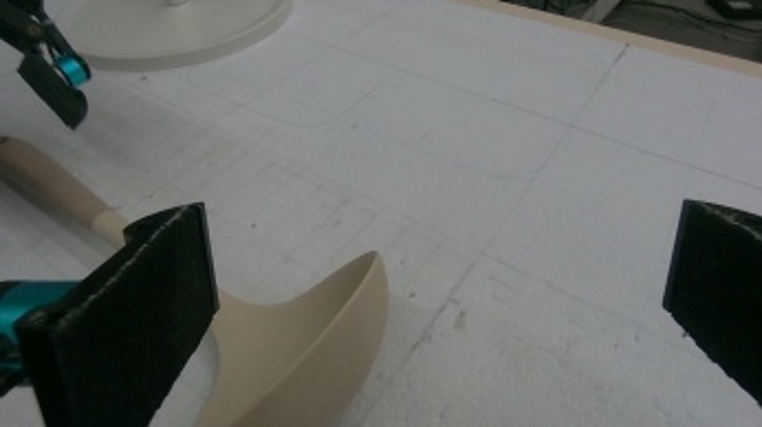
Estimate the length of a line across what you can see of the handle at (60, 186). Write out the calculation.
Physical size ≈ 1.9 cm
Edge pixels: (49, 203), (69, 174)
Size in the image = √((69 − 49)² + (203 − 174)²) = 35 px
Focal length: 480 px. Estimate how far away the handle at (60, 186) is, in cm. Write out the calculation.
Distance = focal length × physical size ÷ size in the image = 480 × 1.9 ÷ 35 = 26.1 cm
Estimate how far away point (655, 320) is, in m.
0.208
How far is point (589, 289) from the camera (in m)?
0.221
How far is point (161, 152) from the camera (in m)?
0.300
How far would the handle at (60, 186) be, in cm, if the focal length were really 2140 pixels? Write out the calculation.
Distance = focal length × physical size ÷ size in the image = 2140 × 1.9 ÷ 35 = 116.2 cm
